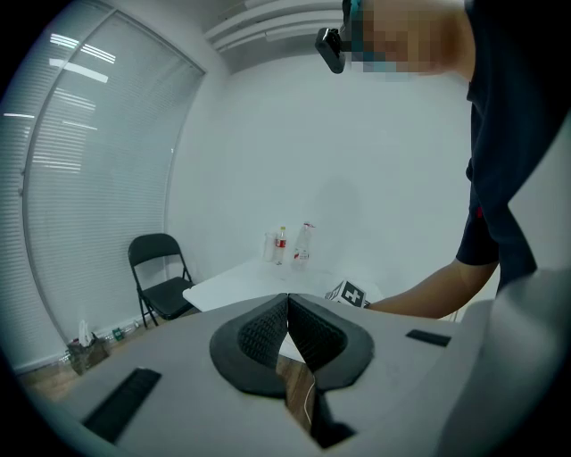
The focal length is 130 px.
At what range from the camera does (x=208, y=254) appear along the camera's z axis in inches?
41.25

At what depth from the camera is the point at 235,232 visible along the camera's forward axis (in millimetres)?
971

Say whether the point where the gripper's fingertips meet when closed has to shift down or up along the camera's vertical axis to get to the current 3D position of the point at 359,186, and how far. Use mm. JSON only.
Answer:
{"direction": "up", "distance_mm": 293}

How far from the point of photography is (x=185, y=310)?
0.717 meters

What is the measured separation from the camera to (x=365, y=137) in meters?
0.684

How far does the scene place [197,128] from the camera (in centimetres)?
99.9

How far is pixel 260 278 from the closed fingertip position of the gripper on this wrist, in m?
0.611

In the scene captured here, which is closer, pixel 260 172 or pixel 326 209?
pixel 326 209

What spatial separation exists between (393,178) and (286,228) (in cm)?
72.9

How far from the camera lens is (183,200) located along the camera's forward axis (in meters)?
1.092

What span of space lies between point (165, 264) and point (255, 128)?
144.2 centimetres

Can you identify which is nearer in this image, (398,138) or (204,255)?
(398,138)

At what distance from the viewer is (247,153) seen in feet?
2.973

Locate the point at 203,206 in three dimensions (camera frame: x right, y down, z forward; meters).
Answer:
(-0.707, -0.180, 1.045)

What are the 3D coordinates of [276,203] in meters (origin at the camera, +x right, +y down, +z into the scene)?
(-0.068, -0.158, 0.886)

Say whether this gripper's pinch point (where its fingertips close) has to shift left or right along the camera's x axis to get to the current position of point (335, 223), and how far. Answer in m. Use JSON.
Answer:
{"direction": "right", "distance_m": 0.283}

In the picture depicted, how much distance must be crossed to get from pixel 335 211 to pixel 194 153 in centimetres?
133.7

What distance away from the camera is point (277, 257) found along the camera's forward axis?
883mm

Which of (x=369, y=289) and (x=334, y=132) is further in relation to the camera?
(x=334, y=132)

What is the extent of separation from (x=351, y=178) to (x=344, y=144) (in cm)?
23.6

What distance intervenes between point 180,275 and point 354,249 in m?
1.483

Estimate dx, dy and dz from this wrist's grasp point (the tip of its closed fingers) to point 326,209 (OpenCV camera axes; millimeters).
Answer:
(237, -164, 677)

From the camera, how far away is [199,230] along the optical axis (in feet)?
3.502

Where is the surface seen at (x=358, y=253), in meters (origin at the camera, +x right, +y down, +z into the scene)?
(0.430, 0.158, 0.742)

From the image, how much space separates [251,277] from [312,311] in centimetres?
64.2
